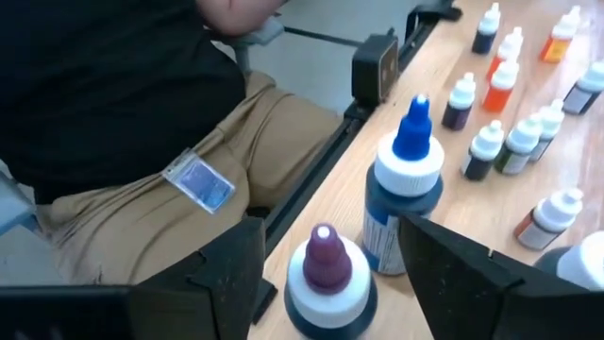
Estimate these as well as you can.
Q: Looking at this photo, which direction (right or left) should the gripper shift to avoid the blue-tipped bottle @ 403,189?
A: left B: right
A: A
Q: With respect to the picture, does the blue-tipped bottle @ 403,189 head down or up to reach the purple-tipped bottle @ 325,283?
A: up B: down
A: B
